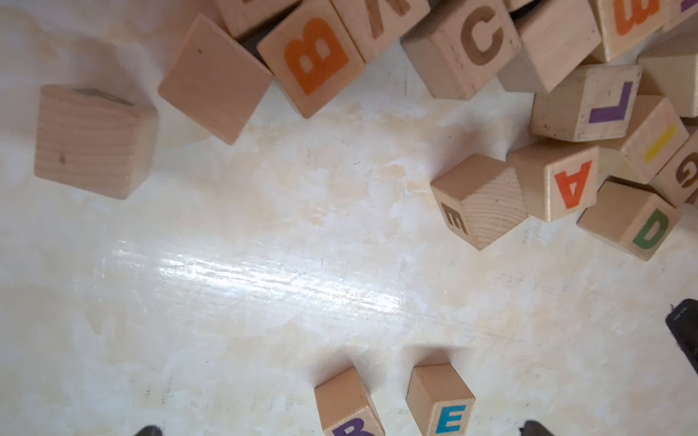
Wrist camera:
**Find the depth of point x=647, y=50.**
19.4 centimetres

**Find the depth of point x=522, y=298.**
23.0 centimetres

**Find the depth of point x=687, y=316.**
18.8 centimetres

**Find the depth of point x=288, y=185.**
16.9 centimetres

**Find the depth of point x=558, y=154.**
17.1 centimetres

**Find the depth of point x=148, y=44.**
13.9 centimetres

